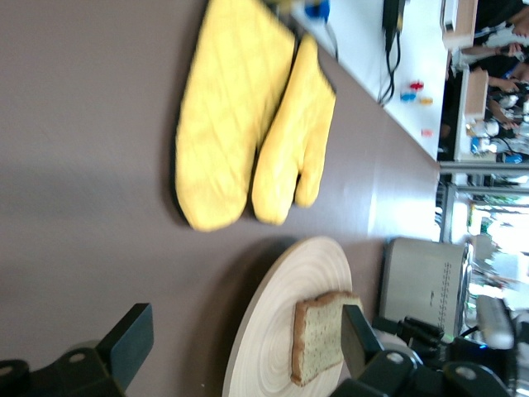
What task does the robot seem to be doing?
The robot seems to be handling a slice of bread at the plate, either picking it up or putting it down.

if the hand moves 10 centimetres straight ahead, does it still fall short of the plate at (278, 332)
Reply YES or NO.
YES.

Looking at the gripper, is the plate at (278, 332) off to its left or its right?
right

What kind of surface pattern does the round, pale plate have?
Wood grain

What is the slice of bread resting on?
The slice of bread is resting on a round wooden plate.

